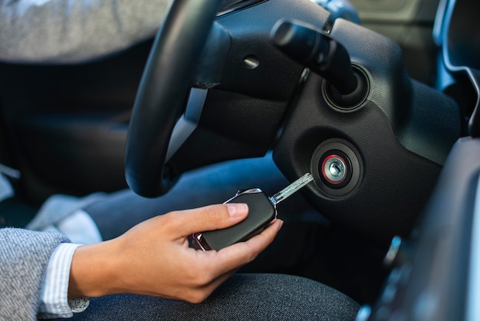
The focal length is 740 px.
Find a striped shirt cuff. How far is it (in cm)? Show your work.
Location: (57, 284)
Edge pixels: (52, 318), (64, 243)
Apparent size = sqrt((64 - 52)^2 + (318 - 243)^2) = 76 px
Real size ≈ 6.6 cm
Depth = focal length * real size / apparent size = 740 * 6.6 / 76 = 64.3 cm
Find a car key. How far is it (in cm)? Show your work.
Location: (254, 217)
Edge pixels: (197, 248), (310, 174)
Apparent size = sqrt((310 - 197)^2 + (248 - 174)^2) = 135 px
Real size ≈ 11.8 cm
Depth = focal length * real size / apparent size = 740 * 11.8 / 135 = 64.7 cm
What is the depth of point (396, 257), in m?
0.520
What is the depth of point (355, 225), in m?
0.750
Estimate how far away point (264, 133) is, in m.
0.752
